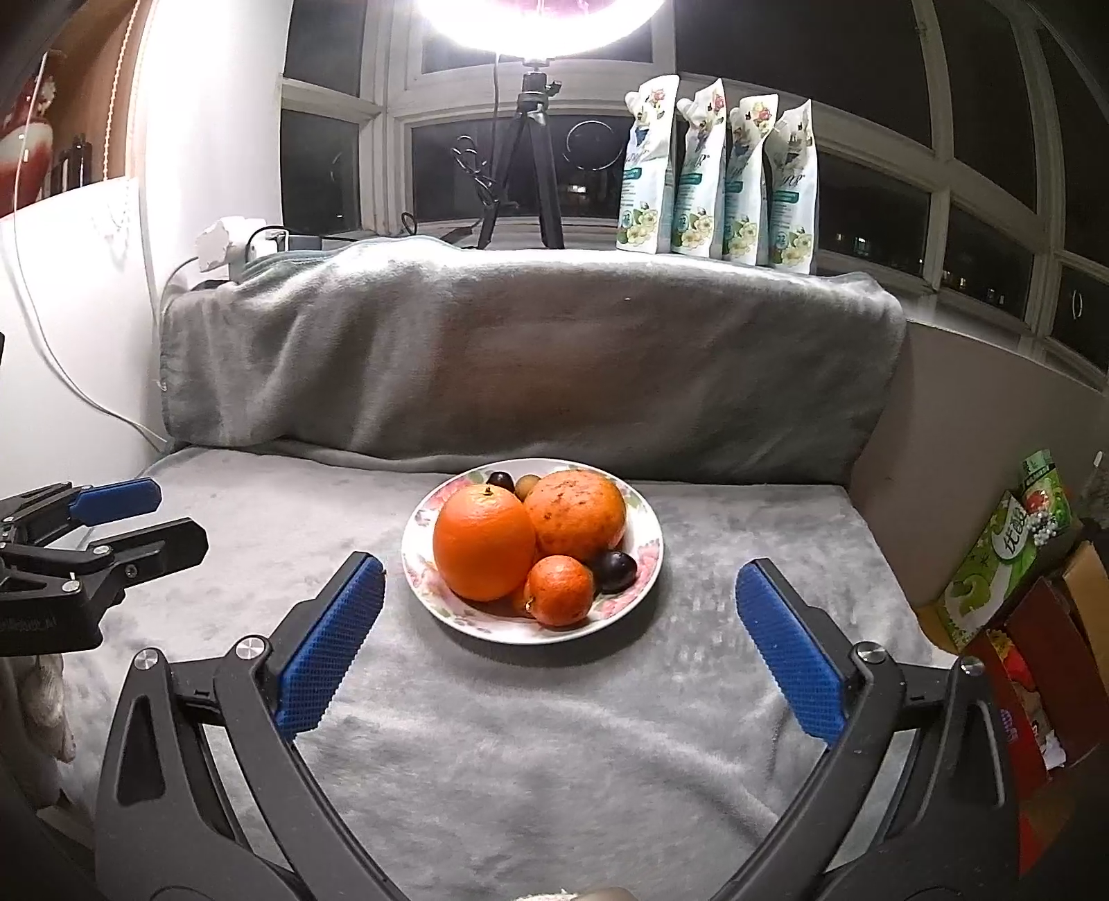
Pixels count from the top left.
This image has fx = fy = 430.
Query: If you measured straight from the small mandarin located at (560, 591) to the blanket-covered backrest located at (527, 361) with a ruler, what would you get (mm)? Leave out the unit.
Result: 193
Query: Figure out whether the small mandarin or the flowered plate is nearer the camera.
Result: small mandarin
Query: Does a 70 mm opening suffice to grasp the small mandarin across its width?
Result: yes
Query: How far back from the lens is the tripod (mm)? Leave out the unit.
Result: 354
